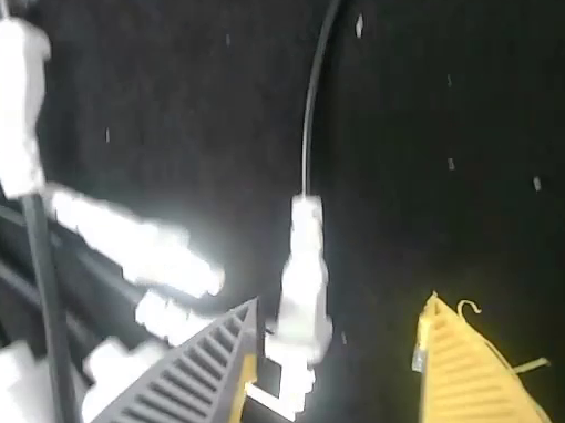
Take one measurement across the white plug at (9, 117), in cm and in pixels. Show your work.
Actual size: about 4.3 cm
Opposite edges: (9, 19), (9, 198)
Apparent size = 198 - 19 = 179 px
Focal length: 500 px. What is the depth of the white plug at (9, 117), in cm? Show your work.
Depth = focal length * actual size / apparent size = 500 * 4.3 / 179 = 12.0 cm
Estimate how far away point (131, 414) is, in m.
0.09
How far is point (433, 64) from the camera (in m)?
0.13
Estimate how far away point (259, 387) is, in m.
0.14
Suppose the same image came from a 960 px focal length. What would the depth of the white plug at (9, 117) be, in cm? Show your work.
Depth = focal length * actual size / apparent size = 960 * 4.3 / 179 = 23.1 cm
